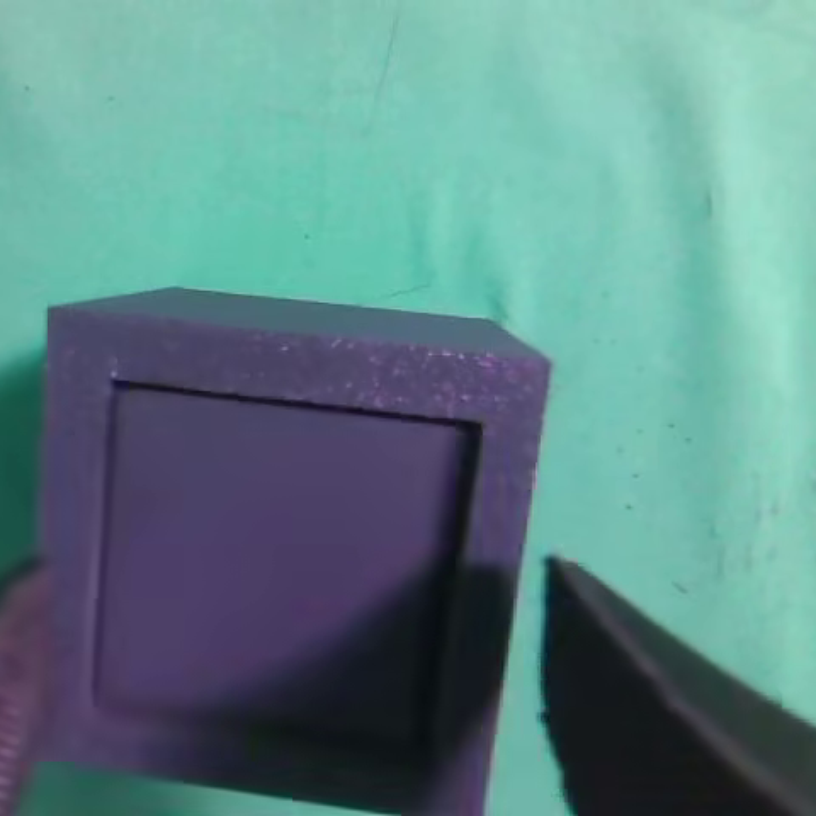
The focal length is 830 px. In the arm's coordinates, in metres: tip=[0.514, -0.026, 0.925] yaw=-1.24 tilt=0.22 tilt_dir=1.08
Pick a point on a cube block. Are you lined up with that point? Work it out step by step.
Cube block: pixel (277, 551)
Going straight down, the gripper lands at: (305, 492)
Gap right in the image ≈ -0.004 m
Gap up in the image ≈ -0.011 m
Image right, in the arm's axes = (cos(yaw), sin(yaw)) = (cos(-1.24), sin(-1.24)) = (0.325, -0.946)
Image up, in the arm's axes = (-sin(yaw), cos(yaw)) = (0.946, 0.325)
Move = gap right × image right + gap up × image up = -0.004 × (0.325, -0.946) + (-0.011) × (0.946, 0.325) = (-0.012, 0.000) m
Goal = tip + move = (0.514, -0.026) + (-0.012, 0.000) = (0.502, -0.026) m
Distance to move = √((-0.012)² + 0.000²) = 0.012 m
Lined up (within 0.02 m)? 0.012 < 0.02, so yes
